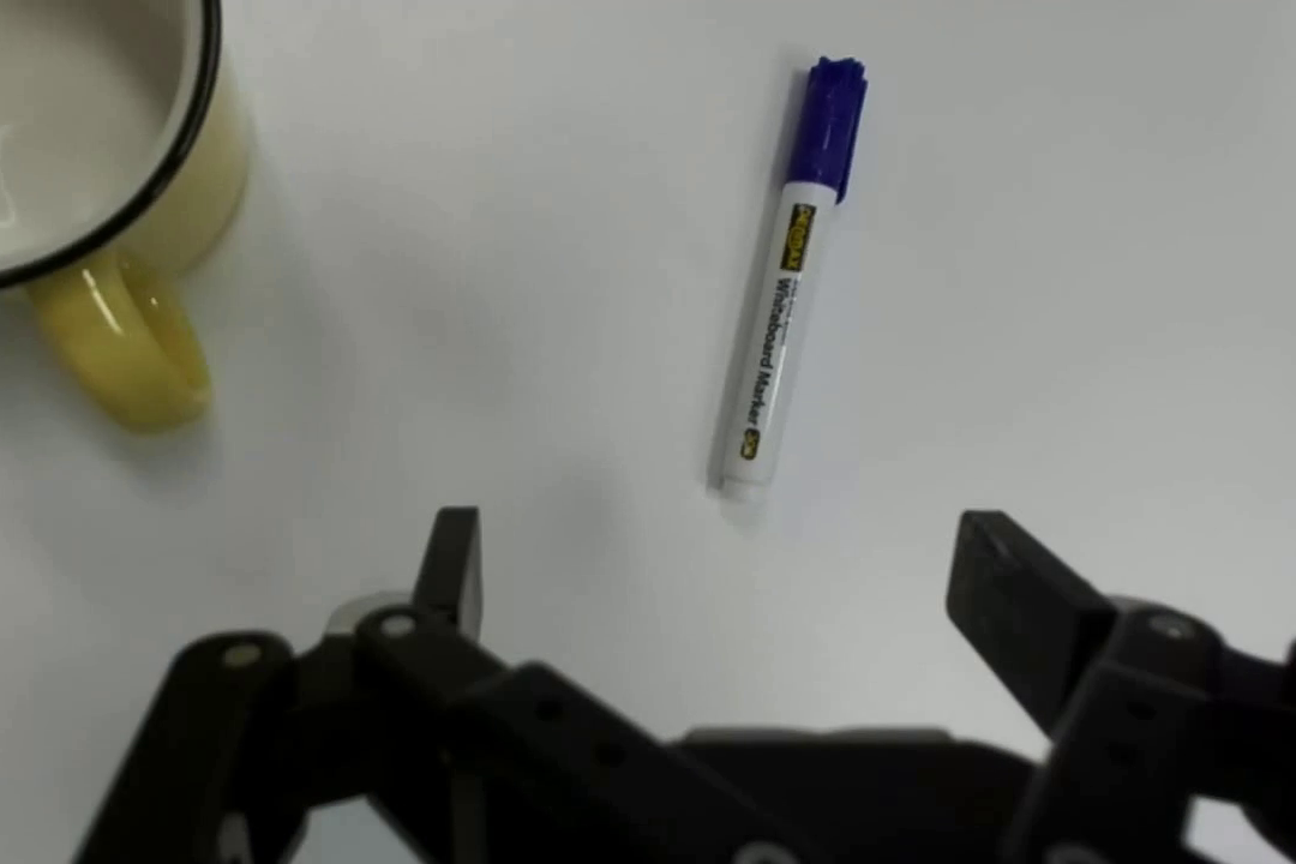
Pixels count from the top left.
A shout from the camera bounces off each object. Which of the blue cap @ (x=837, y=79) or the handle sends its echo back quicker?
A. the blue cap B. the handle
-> B
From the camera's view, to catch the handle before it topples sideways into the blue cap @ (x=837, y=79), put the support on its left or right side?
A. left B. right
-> B
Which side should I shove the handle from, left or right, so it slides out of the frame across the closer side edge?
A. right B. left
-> A
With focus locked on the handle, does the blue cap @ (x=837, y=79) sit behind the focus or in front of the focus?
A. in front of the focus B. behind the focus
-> B
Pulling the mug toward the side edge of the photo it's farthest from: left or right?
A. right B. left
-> A
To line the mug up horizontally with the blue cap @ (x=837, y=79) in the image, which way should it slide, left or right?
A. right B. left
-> A
